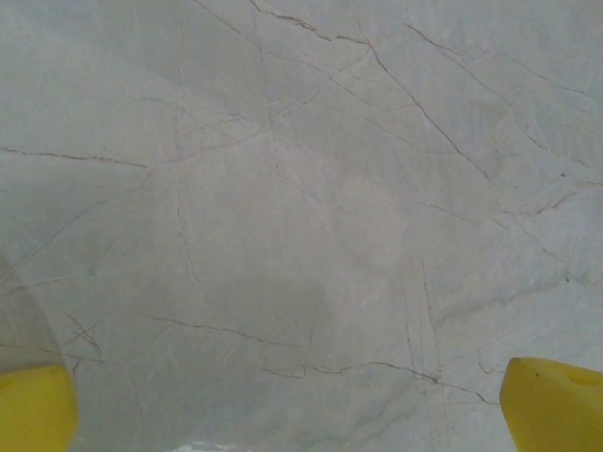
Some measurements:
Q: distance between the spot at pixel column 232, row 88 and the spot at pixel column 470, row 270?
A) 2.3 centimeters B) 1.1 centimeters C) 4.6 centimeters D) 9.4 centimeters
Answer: D)
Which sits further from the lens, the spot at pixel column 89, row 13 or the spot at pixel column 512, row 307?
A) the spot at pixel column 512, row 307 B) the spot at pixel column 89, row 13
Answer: A)
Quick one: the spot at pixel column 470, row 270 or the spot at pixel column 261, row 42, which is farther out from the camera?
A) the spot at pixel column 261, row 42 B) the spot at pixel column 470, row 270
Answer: B)
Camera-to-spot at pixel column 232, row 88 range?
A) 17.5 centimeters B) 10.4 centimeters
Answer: B)
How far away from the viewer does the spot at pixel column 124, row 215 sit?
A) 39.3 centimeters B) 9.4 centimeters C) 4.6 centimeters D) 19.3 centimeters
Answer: B)
